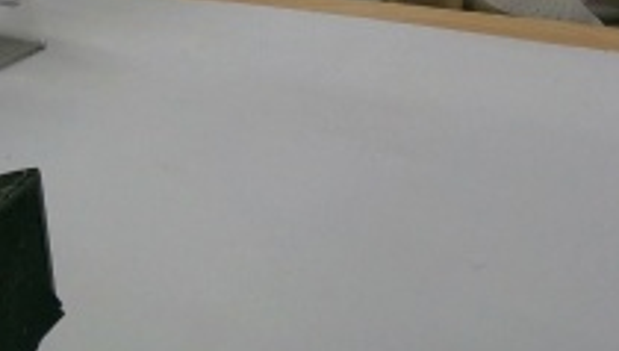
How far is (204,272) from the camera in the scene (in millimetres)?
243

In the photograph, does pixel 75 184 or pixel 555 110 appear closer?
pixel 75 184

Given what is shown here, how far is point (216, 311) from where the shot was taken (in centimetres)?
22.6

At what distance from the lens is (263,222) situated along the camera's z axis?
268mm

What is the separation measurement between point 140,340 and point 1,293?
0.15m

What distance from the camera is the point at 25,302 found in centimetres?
8.1

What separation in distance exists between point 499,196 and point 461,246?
0.125 feet

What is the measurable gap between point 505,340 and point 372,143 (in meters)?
0.13

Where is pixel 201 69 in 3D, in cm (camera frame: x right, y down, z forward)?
(-6.8, -6.7, 40.2)

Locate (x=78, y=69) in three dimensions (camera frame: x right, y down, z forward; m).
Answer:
(-0.153, -0.070, 0.414)

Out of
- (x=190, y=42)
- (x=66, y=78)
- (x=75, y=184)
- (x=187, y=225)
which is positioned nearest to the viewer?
(x=187, y=225)

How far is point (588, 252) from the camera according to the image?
0.797 ft

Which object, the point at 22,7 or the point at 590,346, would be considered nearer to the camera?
the point at 590,346

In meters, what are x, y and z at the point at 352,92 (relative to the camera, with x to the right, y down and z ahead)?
(0.024, -0.047, 0.362)

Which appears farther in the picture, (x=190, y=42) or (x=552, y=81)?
(x=190, y=42)

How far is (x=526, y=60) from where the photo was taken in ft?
1.27

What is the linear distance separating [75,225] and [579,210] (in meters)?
0.21

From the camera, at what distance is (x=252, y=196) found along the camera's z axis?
0.28m

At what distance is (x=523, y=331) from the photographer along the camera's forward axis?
213 mm

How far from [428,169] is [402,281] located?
75 mm

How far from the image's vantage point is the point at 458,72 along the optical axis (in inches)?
14.81

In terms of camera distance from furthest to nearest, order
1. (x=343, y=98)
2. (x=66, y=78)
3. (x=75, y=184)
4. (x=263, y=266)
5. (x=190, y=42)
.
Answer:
(x=190, y=42), (x=66, y=78), (x=343, y=98), (x=75, y=184), (x=263, y=266)
